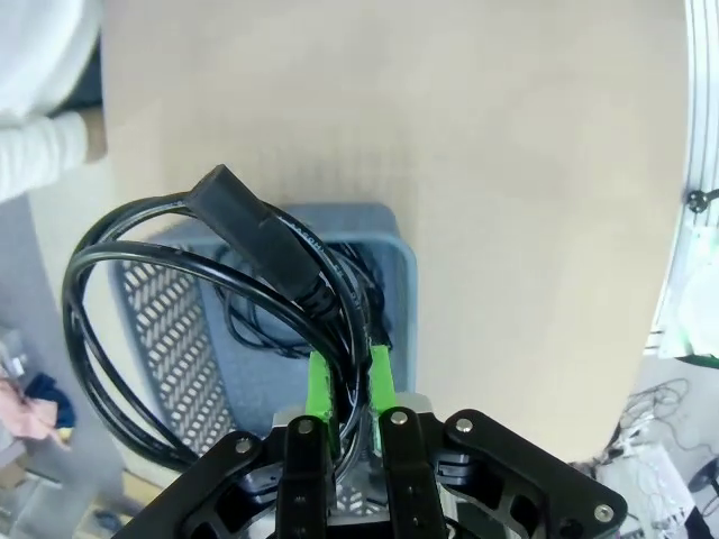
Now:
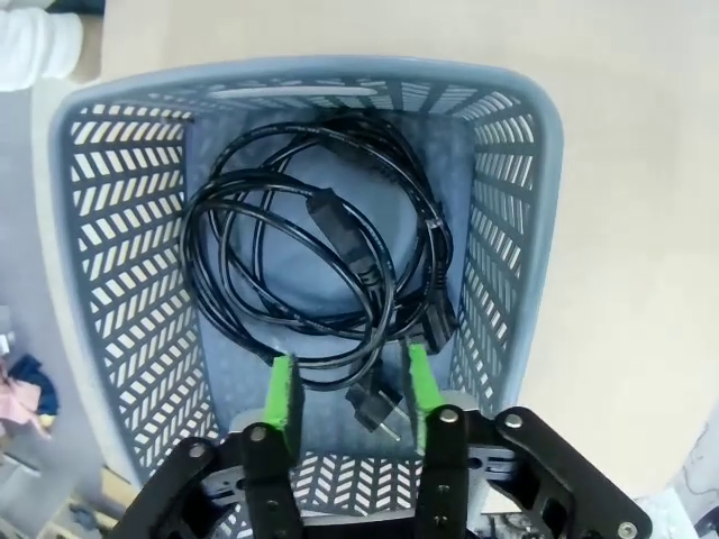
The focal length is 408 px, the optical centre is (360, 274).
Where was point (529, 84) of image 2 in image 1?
[390, 240]
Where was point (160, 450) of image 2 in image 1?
[198, 446]
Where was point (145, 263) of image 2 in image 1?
[176, 325]
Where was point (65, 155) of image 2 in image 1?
[120, 278]
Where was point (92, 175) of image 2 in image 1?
[138, 283]
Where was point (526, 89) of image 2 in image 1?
[389, 243]
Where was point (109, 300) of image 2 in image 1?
[159, 357]
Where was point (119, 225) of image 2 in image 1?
[158, 307]
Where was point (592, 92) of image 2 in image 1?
[483, 170]
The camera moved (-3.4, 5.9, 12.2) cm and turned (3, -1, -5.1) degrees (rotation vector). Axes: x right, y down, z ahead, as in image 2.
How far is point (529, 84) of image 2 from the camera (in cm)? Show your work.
Match in image 1: (390, 240)
Lens distortion: too large to triangulate
Depth by eye ~ 12.1 cm
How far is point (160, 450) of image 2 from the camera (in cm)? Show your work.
Match in image 1: (198, 446)
Lens distortion: too large to triangulate
Depth by eye ~ 25.3 cm
